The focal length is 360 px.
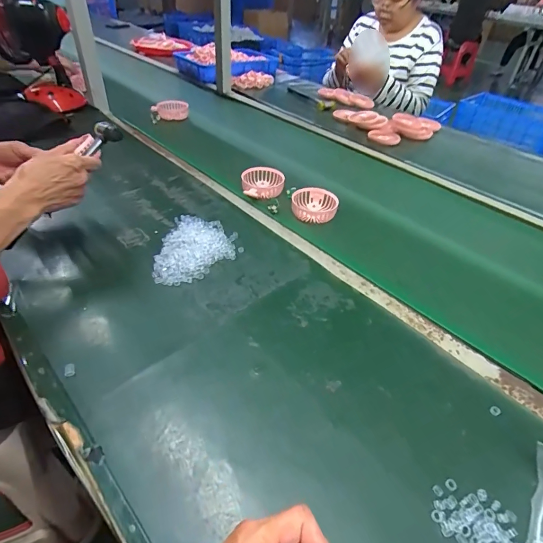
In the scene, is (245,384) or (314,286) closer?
(245,384)

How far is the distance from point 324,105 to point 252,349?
106.1cm

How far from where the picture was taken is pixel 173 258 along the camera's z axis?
22.60 inches

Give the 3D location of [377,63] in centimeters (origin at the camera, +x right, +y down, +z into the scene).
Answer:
(46.1, -90.2, 157.8)

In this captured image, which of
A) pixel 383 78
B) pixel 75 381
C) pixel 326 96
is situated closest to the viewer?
pixel 75 381

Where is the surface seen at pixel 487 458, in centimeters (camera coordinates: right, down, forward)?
(22.2, 19.2, 37.3)

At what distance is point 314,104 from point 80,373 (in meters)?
1.233

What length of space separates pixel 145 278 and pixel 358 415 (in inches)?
13.91

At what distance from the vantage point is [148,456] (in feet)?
1.169

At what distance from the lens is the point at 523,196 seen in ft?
2.825

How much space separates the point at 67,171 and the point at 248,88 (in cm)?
108.4

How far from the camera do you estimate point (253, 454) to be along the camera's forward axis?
1.203 ft

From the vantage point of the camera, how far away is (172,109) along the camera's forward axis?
1.112m

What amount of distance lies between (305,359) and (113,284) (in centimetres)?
31.2

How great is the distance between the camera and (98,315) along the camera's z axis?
1.637ft

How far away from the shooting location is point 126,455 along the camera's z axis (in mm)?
355

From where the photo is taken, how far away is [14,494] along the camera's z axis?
68.6 centimetres

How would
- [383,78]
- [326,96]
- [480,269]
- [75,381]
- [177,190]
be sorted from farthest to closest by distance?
[383,78] → [326,96] → [177,190] → [480,269] → [75,381]

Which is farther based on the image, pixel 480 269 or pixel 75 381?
pixel 480 269

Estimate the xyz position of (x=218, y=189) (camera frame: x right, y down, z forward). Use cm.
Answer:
(-11.0, -17.1, 76.1)

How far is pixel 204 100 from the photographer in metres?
1.307

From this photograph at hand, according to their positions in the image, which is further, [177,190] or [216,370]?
[177,190]

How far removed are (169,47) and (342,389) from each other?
2119 mm
